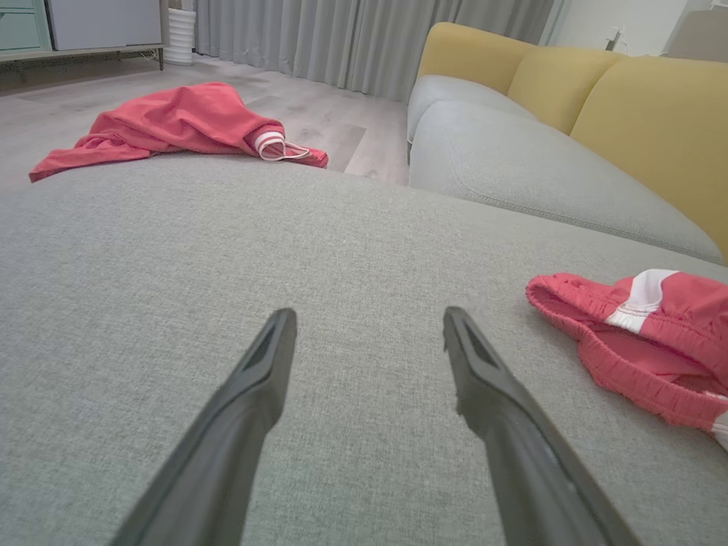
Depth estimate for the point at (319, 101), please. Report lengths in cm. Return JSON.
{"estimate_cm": 276.6}
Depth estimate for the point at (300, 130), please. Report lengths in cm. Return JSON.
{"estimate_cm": 202.0}
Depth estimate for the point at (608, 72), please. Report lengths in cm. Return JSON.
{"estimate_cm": 138.3}
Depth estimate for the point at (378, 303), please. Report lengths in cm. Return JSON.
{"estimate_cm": 24.3}
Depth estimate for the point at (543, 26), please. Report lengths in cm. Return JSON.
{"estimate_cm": 318.0}
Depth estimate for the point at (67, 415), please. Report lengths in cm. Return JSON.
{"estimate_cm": 15.6}
